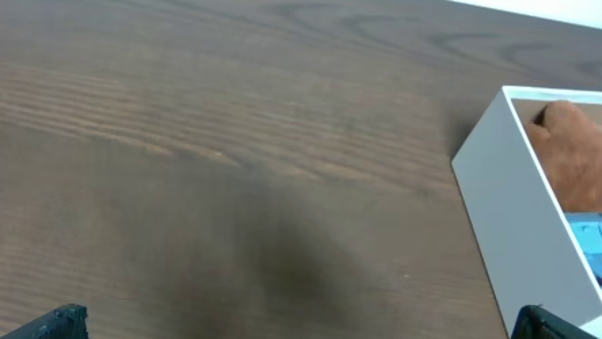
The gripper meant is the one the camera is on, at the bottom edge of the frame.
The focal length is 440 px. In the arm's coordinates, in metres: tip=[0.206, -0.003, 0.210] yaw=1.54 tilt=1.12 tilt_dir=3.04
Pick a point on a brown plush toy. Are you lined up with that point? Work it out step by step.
Brown plush toy: at (582, 151)
Where the gripper would land if lowered straight down: below the picture
Offset right in the picture ≈ 0.240 m
Offset up in the picture ≈ 0.189 m
Picture right, in the arm's axes = (cos(yaw), sin(yaw)) = (cos(1.54), sin(1.54)) = (0.031, 1.000)
Picture up, in the arm's axes = (-sin(yaw), cos(yaw)) = (-1.000, 0.031)
Move = offset right · picture right + offset up · picture up = 0.240 · (0.031, 1.000) + 0.189 · (-1.000, 0.031) = (-0.182, 0.246) m
New position = tip + move = (0.206, -0.003) + (-0.182, 0.246) = (0.024, 0.243) m
Length of the move = √((-0.182)² + 0.246²) = 0.306 m
Lined up (within 0.02 m)? 0.306 ≥ 0.02, so no
